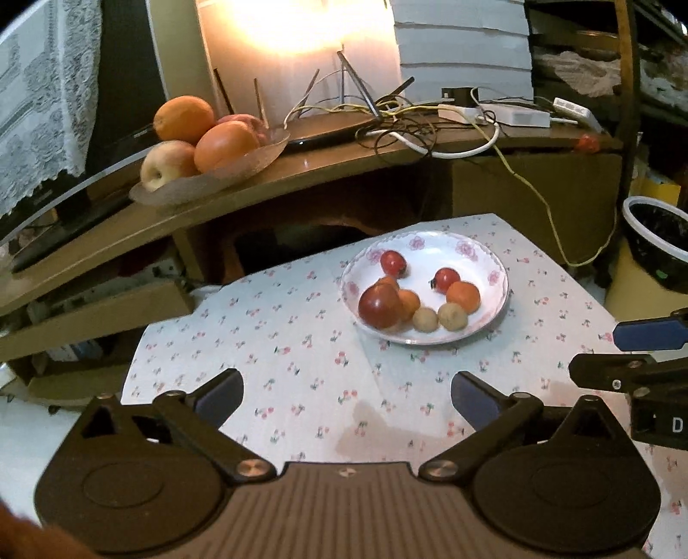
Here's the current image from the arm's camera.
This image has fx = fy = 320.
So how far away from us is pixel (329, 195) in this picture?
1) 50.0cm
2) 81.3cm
1
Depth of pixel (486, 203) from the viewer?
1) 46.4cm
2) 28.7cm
1
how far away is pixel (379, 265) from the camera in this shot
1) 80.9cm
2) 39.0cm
2
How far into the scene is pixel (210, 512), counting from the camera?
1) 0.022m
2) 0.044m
2
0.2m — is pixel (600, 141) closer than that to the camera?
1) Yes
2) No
2
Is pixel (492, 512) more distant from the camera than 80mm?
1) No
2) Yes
1
